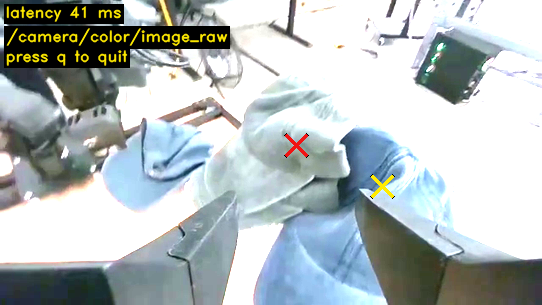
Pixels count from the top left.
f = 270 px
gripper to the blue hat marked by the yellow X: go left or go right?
Easy: right.
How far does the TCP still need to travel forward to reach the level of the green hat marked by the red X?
Something like 15 centimetres.
